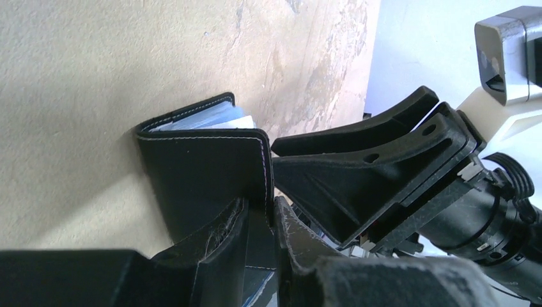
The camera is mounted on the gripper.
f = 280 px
Depth-wise, along the approach, the card holder at (208, 164) lies in front of the fingers by 0.8 centimeters.
Horizontally, the card holder at (208, 164) is offset from the gripper to the left.
